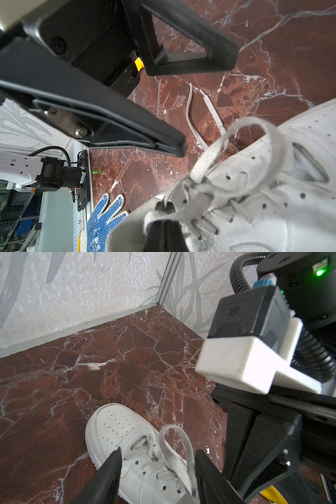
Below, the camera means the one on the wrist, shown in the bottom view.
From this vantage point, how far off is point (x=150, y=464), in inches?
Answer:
6.5 in
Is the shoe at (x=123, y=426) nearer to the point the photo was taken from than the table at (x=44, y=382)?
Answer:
yes
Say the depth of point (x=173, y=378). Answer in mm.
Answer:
386 mm
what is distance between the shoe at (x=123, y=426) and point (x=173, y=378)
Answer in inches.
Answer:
8.6 in
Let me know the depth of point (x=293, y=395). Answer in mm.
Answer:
115 mm
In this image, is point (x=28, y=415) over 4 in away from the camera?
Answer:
yes
